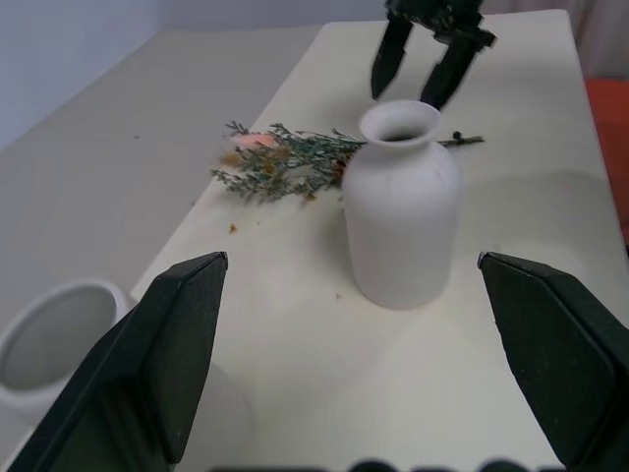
The depth of point (163,35) is 803 mm.
The rounded vase located at (400,211) sits 222 mm from the camera.
In this image, the depth of point (286,158) is roughly 374 mm.
Judging by eye, point (532,398) is 79 mm from the camera.
